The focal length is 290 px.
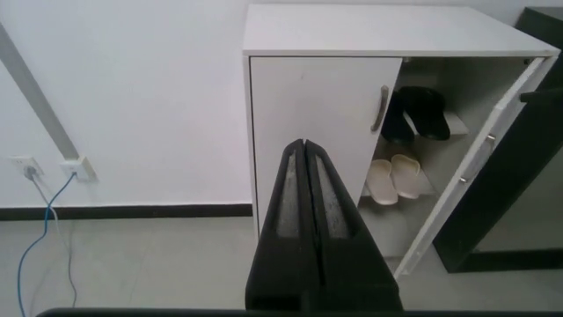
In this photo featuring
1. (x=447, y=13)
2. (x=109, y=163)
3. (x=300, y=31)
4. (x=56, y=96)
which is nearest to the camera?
(x=300, y=31)

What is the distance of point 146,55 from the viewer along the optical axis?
2.343 ft

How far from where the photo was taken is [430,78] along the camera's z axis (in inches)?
31.10

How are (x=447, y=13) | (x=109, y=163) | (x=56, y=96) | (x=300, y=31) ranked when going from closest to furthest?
(x=300, y=31) → (x=447, y=13) → (x=56, y=96) → (x=109, y=163)

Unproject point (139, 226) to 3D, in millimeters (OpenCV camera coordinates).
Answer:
(-540, 246, 1096)

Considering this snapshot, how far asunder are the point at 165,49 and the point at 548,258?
1429mm

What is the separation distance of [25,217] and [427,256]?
1518 mm

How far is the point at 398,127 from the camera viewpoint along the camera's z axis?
0.644 metres

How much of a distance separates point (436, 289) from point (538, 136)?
0.590 m

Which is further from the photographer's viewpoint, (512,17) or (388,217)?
(388,217)

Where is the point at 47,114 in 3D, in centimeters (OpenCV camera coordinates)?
(-64.8, -13.0, 79.4)

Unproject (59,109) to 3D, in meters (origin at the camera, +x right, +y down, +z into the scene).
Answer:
(-0.618, -0.146, 0.799)

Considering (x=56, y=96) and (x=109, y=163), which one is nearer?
(x=56, y=96)

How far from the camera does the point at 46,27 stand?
661mm

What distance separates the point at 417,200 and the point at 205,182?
70.2 centimetres

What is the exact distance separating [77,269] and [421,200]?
1.156m

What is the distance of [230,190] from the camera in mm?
1052

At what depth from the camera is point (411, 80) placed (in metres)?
0.793

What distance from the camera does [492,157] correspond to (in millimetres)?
775

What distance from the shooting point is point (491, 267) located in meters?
1.014

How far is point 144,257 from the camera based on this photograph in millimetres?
1017

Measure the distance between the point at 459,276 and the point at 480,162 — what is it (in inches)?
23.54

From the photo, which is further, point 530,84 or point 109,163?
point 109,163
